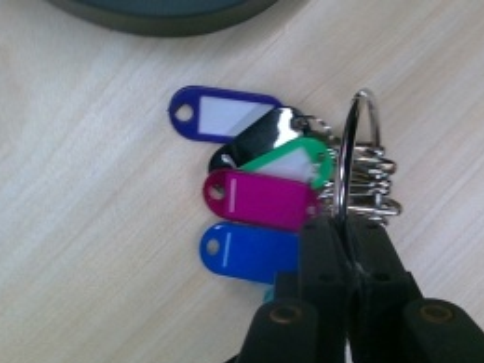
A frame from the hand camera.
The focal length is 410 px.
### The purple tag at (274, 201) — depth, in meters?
0.163 m.

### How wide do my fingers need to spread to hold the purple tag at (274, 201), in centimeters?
About 2.1 cm across.

